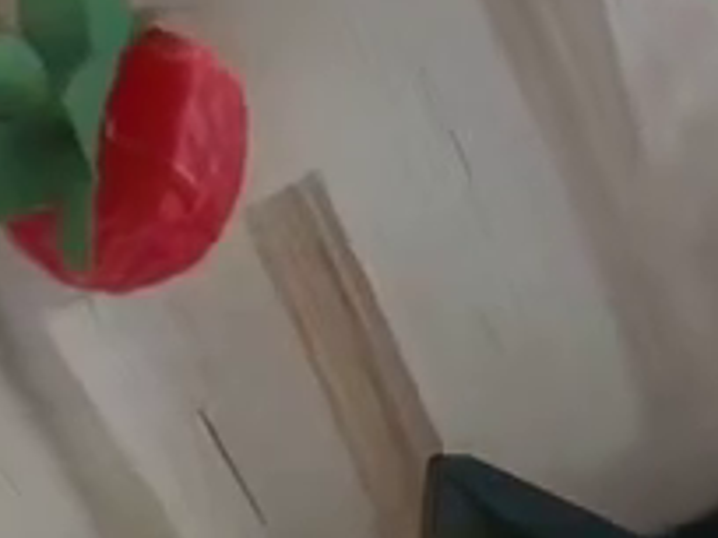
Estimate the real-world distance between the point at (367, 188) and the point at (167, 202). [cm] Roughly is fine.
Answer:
Around 5 centimetres, point to point.
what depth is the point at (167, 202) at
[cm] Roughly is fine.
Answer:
13 centimetres, roughly.
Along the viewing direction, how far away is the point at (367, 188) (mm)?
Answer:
166 millimetres.
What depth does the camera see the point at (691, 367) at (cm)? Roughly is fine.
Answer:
Estimated at 20 centimetres.
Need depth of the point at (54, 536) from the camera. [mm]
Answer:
I'd say 171 millimetres.
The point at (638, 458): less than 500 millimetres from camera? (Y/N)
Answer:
Y.
